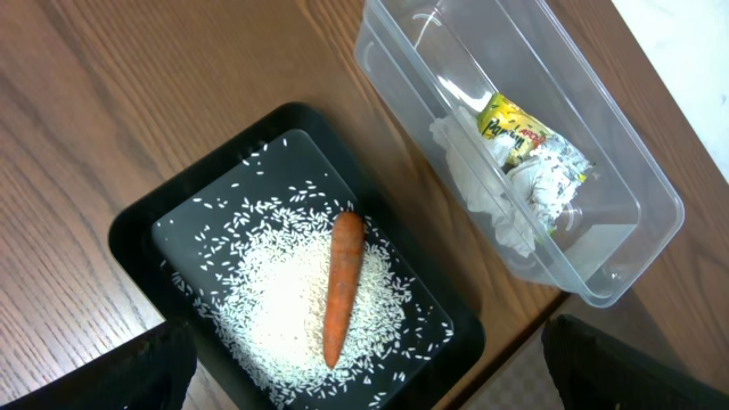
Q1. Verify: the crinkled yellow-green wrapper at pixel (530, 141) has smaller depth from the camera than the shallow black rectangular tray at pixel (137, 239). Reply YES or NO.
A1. NO

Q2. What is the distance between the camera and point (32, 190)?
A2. 28.5 centimetres

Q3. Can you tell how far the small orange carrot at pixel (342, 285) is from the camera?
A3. 31.0 centimetres

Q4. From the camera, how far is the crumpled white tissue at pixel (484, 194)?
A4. 31.4 centimetres

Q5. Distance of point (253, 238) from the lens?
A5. 31.6 centimetres

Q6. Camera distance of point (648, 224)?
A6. 32.9 centimetres

